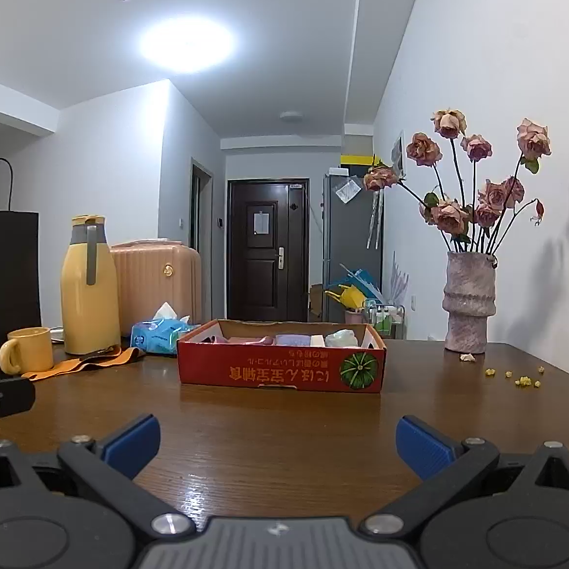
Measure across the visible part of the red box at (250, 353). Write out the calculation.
True size ~ 32.4 cm
Opposite edges: (178, 350), (385, 359)
Size in pixels = sqrt((385 - 178)**2 + (359 - 350)**2) = 207 px
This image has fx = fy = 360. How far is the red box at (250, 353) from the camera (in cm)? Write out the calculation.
Depth = focal length * true size / size in pixels = 360 * 32.4 / 207 = 56.3 cm
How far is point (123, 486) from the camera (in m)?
0.065
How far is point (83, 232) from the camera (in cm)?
69.3
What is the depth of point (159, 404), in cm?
48.7
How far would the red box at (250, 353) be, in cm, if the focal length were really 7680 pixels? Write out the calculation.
Depth = focal length * true size / size in pixels = 7680 * 32.4 / 207 = 1202.1 cm
